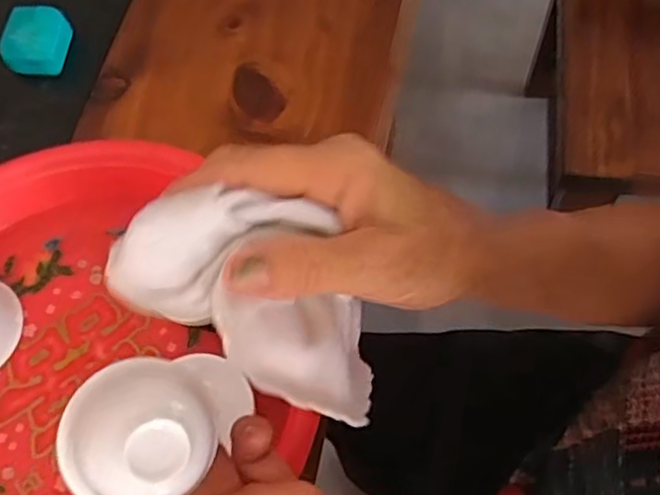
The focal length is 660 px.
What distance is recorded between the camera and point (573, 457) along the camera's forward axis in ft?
1.196

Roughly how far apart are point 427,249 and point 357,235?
0.026 metres

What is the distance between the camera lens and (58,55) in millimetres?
453

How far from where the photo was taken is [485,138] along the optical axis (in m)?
1.218

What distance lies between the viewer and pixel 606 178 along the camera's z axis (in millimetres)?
736

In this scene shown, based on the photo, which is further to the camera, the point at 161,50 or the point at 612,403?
the point at 161,50

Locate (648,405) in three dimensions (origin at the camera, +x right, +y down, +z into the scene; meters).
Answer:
(0.150, 0.074, 0.305)

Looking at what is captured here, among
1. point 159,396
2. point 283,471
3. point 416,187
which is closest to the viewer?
point 159,396

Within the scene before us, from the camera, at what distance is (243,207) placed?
23.5cm

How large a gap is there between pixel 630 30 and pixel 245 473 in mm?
917

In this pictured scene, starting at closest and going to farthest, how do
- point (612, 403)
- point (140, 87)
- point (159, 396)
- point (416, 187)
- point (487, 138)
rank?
point (159, 396), point (416, 187), point (612, 403), point (140, 87), point (487, 138)

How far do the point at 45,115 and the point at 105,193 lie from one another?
3.66 inches

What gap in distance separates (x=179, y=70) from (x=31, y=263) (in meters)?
0.154

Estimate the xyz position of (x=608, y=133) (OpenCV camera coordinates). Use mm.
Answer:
(317, -130, 738)

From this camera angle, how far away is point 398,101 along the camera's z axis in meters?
1.179

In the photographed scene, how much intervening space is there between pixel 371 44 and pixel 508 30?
0.958 meters

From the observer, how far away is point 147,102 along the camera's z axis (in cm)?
43.2

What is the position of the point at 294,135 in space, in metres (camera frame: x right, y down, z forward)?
(-0.022, -0.070, 0.415)

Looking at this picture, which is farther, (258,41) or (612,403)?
(258,41)

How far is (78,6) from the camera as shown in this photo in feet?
1.548

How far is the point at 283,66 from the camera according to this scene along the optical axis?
434mm

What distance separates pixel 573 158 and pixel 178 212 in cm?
62.3

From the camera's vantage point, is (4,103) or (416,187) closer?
(416,187)
